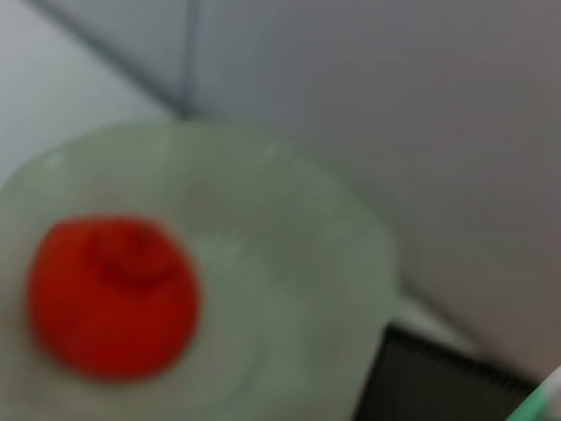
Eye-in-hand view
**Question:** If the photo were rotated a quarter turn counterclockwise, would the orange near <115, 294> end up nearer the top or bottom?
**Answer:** bottom

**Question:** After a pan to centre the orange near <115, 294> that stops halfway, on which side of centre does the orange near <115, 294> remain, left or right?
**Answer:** left

